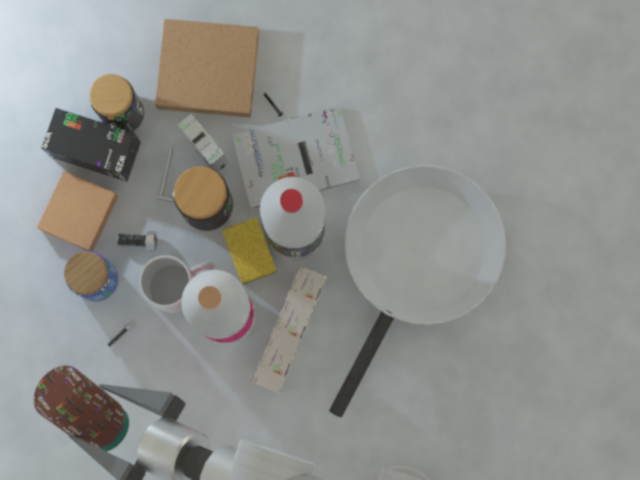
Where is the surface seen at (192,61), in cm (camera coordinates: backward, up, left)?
(-209.4, 27.2, 19.5)

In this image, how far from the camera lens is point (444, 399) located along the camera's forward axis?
81.05 inches

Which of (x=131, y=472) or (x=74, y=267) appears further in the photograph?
(x=74, y=267)

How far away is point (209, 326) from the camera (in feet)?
5.978

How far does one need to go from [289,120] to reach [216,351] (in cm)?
36.9

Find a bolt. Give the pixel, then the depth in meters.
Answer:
(139,240), 2.066 meters

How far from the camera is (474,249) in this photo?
2084 millimetres

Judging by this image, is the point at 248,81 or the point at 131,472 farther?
the point at 248,81

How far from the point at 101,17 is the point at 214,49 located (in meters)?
0.191

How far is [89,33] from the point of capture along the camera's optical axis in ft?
6.997

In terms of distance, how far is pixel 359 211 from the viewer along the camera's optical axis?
81.20 inches

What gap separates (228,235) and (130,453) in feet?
1.171

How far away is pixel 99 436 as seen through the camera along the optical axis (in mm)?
1773

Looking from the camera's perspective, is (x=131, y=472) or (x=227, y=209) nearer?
(x=131, y=472)

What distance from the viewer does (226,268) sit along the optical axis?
2.085 meters

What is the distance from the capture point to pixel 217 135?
2.111 m

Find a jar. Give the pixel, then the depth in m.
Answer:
(81, 408), 1.725 m

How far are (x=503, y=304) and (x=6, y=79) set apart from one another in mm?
839

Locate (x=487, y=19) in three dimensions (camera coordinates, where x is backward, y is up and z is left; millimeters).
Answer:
(-2134, 343, -260)
